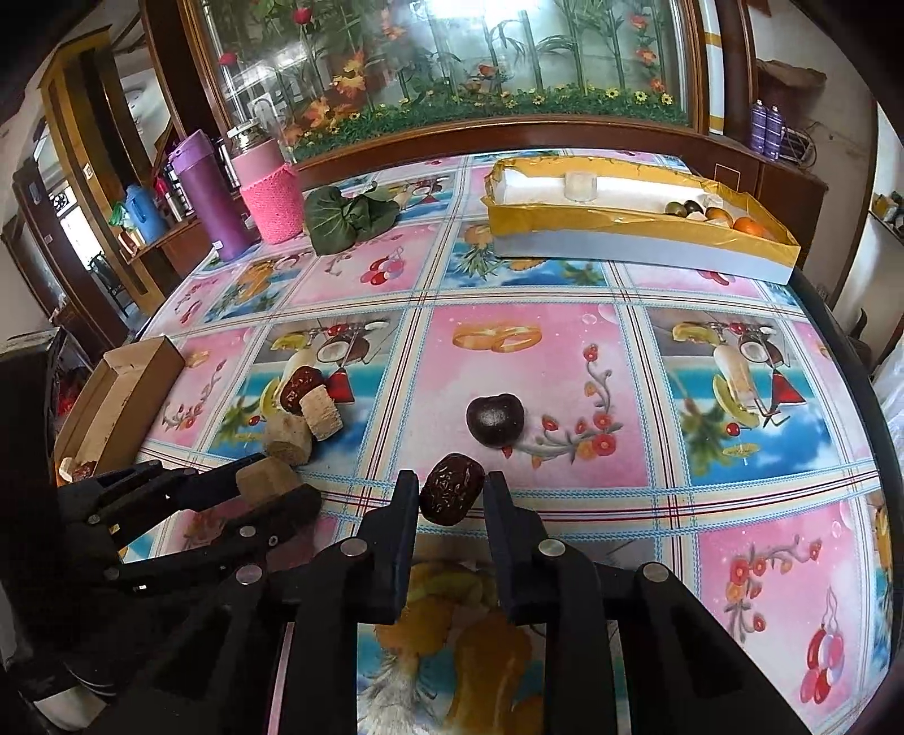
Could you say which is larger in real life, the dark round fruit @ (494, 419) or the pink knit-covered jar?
pink knit-covered jar
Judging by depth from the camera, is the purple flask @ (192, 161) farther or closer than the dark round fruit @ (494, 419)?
farther
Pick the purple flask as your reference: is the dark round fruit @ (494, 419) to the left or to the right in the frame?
right
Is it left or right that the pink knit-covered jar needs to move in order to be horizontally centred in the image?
right
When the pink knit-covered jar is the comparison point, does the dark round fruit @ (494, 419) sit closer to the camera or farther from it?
closer
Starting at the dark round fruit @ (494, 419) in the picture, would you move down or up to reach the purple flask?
up
